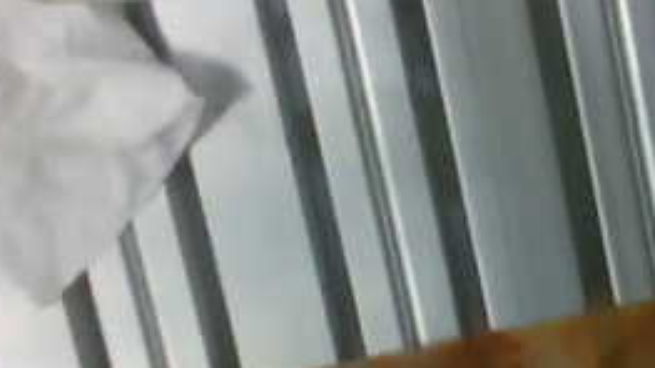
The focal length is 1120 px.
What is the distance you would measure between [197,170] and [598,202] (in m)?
0.124

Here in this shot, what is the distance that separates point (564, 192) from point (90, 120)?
0.474 ft

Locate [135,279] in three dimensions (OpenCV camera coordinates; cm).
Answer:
(-5.9, 3.0, 36.3)

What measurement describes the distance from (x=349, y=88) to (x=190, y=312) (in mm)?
86

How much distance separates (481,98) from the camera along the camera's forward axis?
1.116 feet

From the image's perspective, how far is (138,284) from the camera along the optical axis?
1.191 feet

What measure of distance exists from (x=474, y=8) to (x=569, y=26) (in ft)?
0.095

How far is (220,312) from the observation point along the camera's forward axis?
0.359m

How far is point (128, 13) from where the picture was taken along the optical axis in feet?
1.169

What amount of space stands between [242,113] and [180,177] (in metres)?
0.028

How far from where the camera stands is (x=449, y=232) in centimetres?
34.6

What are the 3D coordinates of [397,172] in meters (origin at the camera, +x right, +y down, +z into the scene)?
(0.021, -0.004, 0.346)

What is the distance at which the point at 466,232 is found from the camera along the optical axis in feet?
1.130

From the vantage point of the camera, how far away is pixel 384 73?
0.344m

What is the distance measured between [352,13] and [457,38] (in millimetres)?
32

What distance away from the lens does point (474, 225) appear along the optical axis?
13.53 inches

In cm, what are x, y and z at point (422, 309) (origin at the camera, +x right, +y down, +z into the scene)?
(2.9, 3.9, 34.9)

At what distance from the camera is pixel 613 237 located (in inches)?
13.25
